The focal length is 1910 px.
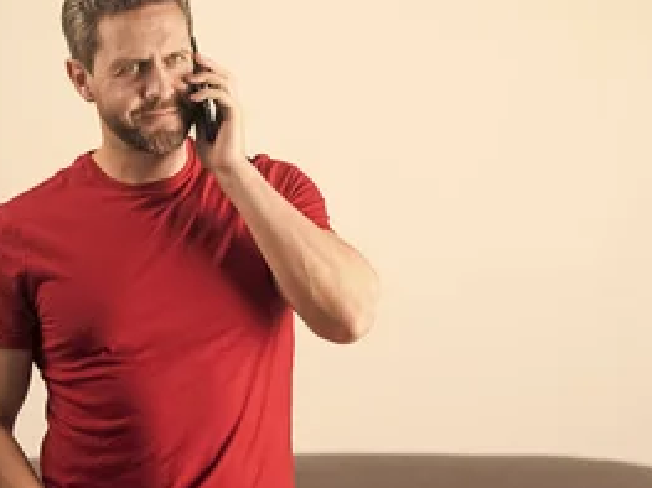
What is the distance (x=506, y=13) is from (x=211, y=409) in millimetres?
2664

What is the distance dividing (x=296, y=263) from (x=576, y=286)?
259cm

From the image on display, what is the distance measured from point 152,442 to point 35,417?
2560 millimetres

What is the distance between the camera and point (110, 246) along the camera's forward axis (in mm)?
2325

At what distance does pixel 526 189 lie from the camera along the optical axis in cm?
474

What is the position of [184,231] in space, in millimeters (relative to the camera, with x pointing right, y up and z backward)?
(-172, 15, -2318)

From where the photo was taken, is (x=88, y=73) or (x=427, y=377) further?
(x=427, y=377)

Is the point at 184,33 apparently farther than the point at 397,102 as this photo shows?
No

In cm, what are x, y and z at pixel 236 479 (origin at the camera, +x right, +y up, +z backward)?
(-11, -28, -226)

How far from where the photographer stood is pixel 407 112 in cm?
473

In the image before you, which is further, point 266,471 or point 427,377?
point 427,377

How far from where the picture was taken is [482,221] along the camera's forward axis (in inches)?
187

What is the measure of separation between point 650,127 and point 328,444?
1123 millimetres

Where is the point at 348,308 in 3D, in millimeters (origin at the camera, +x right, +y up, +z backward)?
(27, -78, -2312)

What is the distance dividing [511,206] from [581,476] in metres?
0.69

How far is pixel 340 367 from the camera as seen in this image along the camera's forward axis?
15.6ft

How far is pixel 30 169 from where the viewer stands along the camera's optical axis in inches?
185

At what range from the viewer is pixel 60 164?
15.5 feet

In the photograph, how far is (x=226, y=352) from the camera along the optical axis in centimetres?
228

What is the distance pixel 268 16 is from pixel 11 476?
2.50 metres

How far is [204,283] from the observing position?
229 cm
